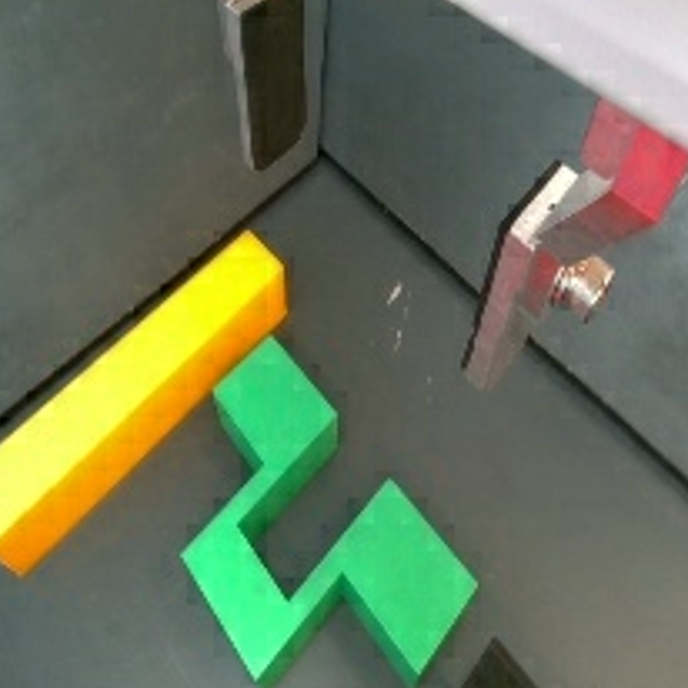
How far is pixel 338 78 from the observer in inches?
16.22

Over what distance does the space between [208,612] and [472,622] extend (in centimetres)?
14.1

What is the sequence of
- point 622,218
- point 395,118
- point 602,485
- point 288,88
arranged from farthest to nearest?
1. point 395,118
2. point 602,485
3. point 288,88
4. point 622,218

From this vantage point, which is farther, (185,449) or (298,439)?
(185,449)

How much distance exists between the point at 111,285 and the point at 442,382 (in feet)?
0.75

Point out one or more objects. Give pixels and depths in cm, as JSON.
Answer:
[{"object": "green notched block", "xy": [392, 579], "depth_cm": 25.9}]

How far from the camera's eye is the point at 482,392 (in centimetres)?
34.4

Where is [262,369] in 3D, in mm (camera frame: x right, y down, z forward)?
(-49, 11, 313)

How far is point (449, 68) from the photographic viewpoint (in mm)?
341

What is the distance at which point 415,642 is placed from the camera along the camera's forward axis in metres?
0.24

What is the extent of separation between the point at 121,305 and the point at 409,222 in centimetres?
21.7

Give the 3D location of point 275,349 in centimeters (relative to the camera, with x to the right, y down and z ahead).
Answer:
(-4.2, 0.2, 32.0)

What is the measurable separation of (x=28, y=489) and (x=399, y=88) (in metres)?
0.30

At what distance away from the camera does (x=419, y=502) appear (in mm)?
309

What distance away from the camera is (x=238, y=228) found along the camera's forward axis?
1.343ft

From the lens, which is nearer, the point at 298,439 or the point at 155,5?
the point at 298,439

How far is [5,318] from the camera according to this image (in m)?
0.32

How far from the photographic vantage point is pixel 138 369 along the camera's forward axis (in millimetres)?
304
